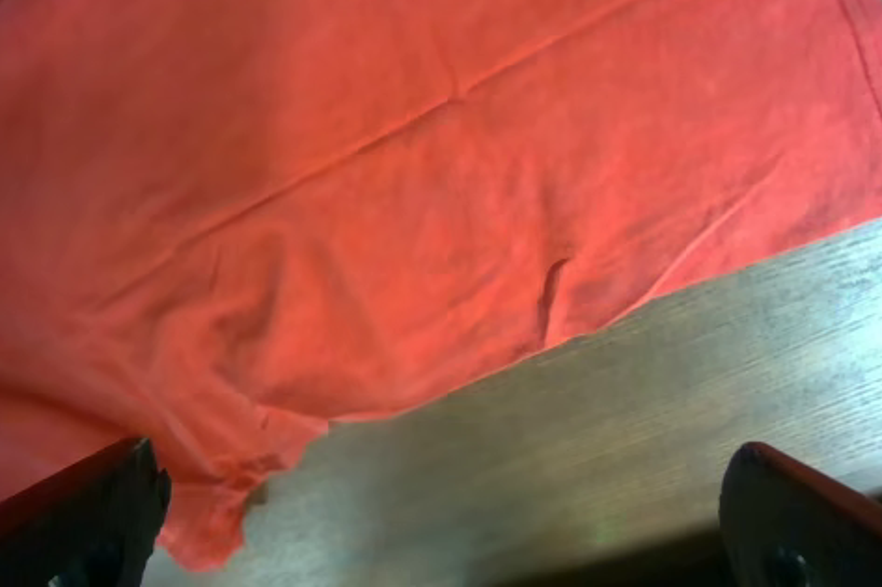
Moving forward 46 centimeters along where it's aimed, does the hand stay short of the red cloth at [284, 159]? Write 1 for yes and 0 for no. 0
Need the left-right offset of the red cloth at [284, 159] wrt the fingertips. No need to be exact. Left 0.08 meters
